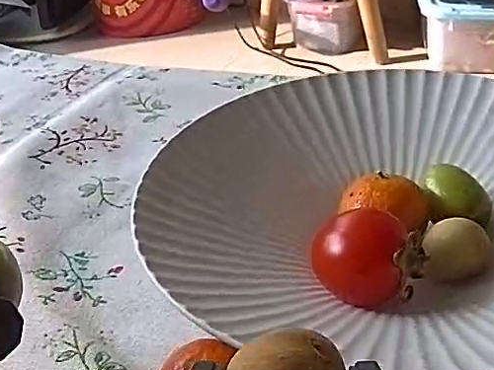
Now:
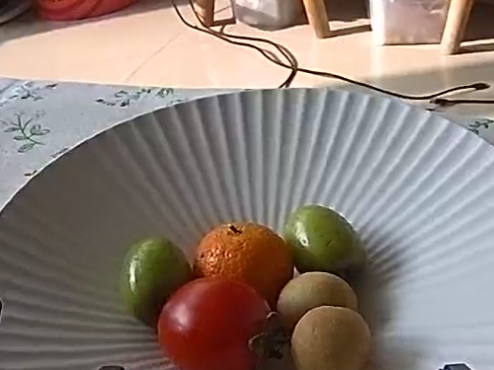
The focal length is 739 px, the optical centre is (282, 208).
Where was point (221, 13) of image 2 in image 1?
[283, 37]
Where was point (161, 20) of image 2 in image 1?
[223, 41]
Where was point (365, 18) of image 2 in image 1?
[421, 47]
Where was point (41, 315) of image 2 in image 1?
[202, 243]
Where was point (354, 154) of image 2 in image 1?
[471, 126]
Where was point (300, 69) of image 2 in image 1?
hidden
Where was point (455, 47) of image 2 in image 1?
out of view
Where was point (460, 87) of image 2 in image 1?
out of view
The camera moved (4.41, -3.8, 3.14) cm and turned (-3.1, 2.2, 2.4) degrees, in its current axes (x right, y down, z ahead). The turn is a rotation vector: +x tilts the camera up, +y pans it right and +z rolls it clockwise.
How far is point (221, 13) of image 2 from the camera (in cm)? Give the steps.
In image 1: (283, 37)
Lens distortion: too large to triangulate
Depth ≈ 131.7 cm
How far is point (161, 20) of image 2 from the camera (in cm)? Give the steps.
In image 1: (223, 41)
Lens distortion: too large to triangulate
Depth ≈ 132.9 cm
